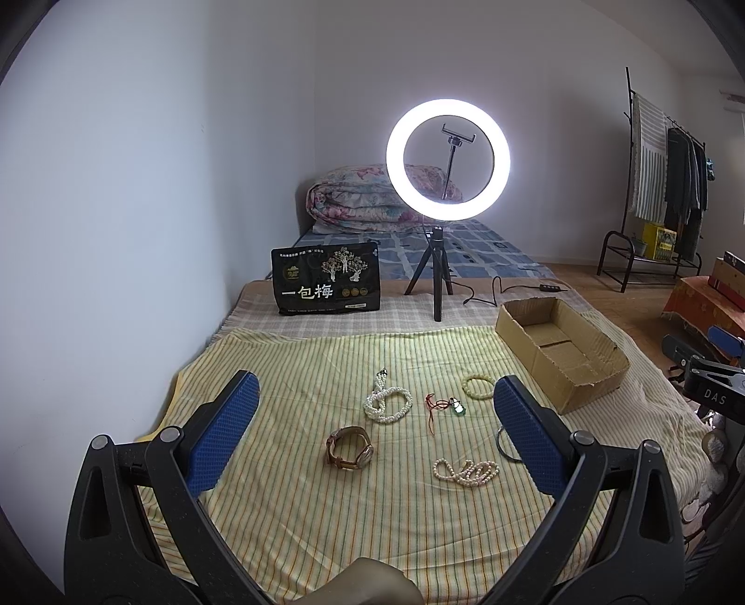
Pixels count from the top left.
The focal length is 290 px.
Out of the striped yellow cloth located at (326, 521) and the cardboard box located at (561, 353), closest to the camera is the striped yellow cloth.
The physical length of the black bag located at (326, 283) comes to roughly 24 cm.
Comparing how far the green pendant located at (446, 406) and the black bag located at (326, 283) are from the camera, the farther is the black bag.
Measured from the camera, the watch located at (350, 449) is 33 cm away.
